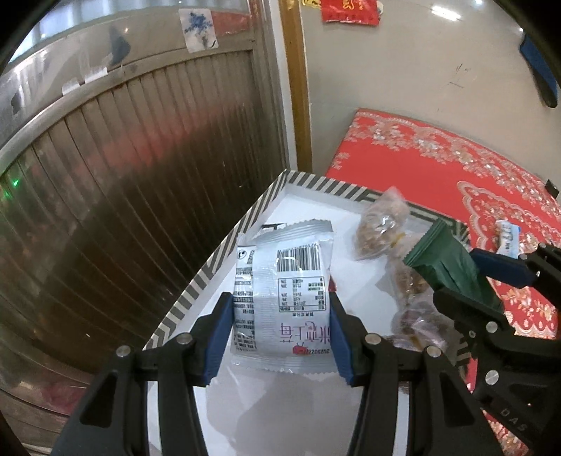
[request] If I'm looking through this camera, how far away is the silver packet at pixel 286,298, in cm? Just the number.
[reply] 10.5
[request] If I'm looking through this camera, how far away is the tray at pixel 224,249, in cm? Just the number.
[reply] 18.6
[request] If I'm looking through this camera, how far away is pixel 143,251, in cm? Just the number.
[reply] 26.1
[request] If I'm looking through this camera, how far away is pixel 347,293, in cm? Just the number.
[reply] 17.7
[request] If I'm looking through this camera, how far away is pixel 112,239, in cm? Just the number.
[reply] 20.9
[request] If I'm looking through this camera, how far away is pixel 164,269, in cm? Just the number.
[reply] 30.7
